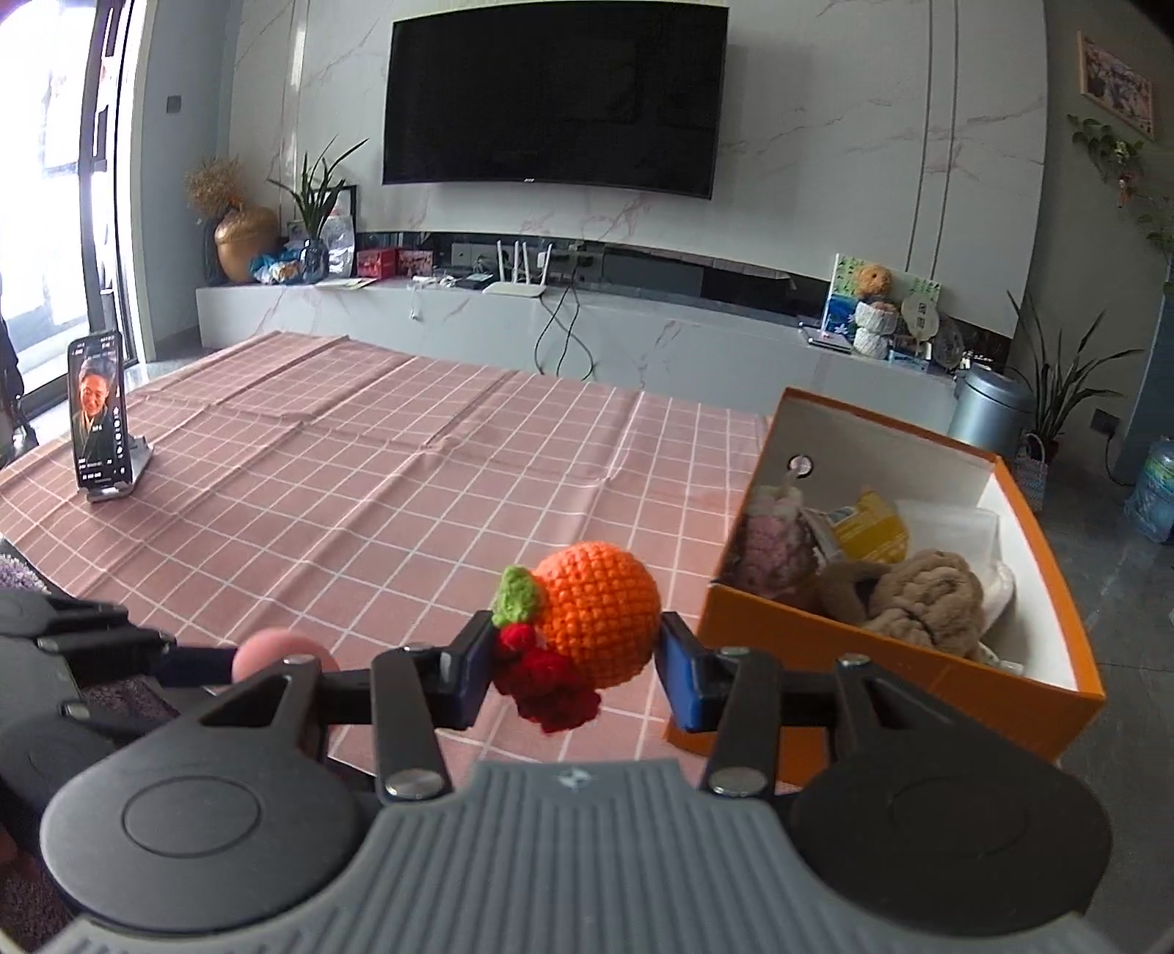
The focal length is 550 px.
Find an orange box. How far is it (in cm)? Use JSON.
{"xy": [858, 448], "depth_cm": 42.9}
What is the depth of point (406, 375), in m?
0.723
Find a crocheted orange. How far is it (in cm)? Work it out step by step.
Pixel: (601, 601)
Edges: (543, 559), (651, 655)
Apparent span = sqrt((651 - 543)**2 + (655 - 559)**2) = 144 px
Actual span ~ 3.5 cm
Depth = focal length * actual span / apparent span = 550 * 3.5 / 144 = 13.4 cm
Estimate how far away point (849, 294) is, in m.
1.567
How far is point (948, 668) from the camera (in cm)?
18.2
